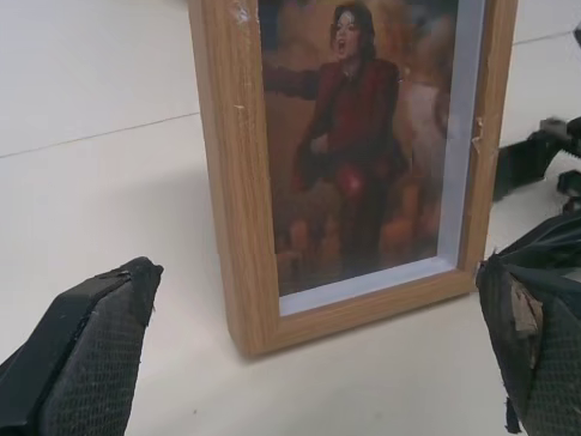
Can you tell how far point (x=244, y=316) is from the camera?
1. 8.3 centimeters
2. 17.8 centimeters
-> 2
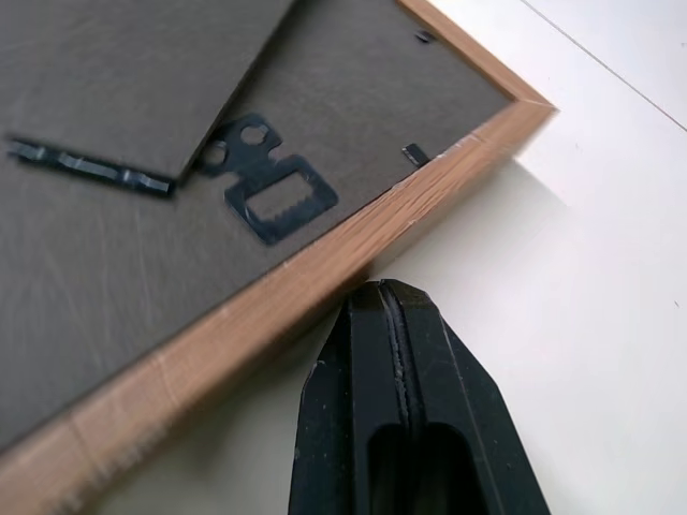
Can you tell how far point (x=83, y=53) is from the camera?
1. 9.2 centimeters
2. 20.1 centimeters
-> 1
